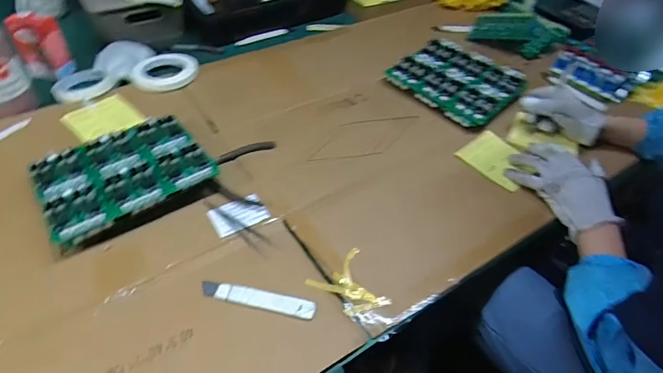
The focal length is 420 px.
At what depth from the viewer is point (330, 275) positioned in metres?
0.512

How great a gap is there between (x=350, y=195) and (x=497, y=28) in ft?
1.827

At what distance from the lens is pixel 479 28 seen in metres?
0.925

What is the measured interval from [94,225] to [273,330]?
0.252 meters

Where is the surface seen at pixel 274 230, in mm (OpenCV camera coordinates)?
(-75, 57, 558)

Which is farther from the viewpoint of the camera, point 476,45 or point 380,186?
point 476,45

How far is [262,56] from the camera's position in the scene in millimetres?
819

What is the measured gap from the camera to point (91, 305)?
478 millimetres

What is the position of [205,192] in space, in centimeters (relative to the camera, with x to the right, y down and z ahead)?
(-17.5, 0.9, 58.9)

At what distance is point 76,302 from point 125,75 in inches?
17.61

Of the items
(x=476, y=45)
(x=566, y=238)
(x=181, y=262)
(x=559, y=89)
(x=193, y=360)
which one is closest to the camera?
(x=193, y=360)

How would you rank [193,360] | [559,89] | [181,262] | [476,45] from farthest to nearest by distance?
[476,45]
[559,89]
[181,262]
[193,360]

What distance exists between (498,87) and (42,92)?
79.7 cm

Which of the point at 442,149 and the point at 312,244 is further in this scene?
the point at 442,149

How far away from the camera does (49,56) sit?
741 millimetres

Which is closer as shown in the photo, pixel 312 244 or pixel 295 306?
pixel 295 306

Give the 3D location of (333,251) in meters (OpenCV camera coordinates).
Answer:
(0.002, 0.081, 0.532)

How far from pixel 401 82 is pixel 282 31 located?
324 mm

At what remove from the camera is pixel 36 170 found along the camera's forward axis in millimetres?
551

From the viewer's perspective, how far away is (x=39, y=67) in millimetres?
757

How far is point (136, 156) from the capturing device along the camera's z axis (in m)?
0.591

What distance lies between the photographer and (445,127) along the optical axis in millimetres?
725

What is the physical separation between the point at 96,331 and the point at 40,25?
563 mm
